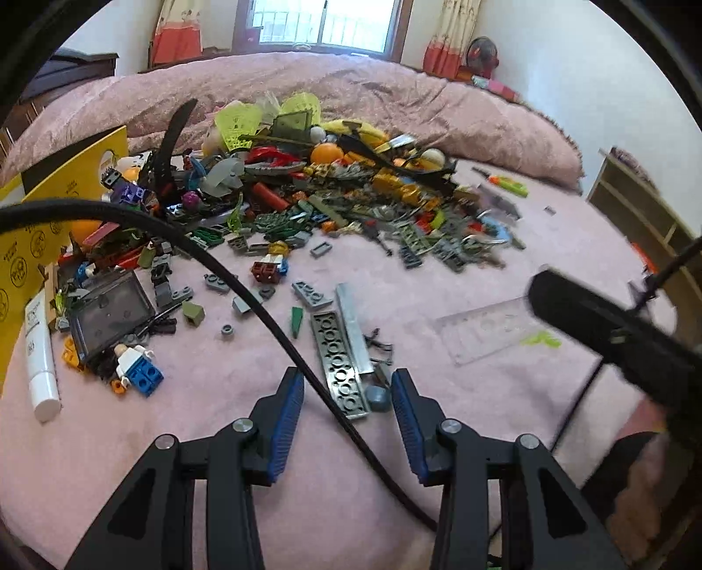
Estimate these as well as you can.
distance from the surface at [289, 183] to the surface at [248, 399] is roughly 0.194 m
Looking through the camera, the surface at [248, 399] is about 0.119 m away.
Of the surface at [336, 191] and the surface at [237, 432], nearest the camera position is the surface at [237, 432].
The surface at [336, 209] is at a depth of 0.238 m.
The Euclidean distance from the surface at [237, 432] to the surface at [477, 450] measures 0.073 m.
